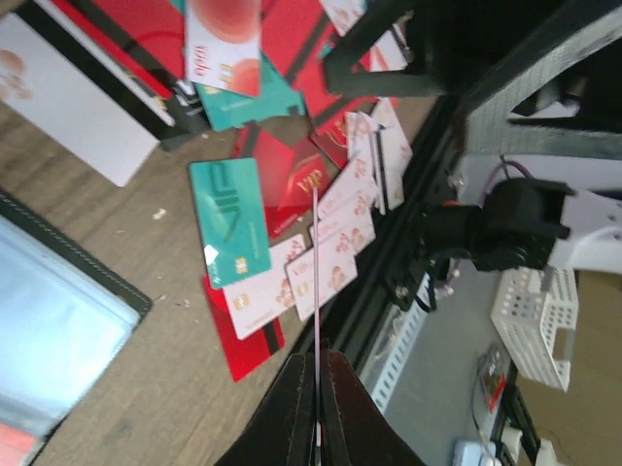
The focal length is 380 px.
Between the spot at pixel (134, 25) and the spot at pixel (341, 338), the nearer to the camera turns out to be the spot at pixel (134, 25).
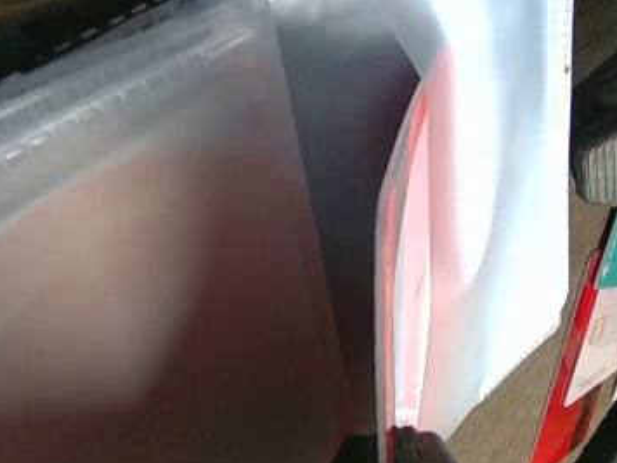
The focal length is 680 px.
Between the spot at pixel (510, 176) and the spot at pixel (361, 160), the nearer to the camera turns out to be the spot at pixel (361, 160).
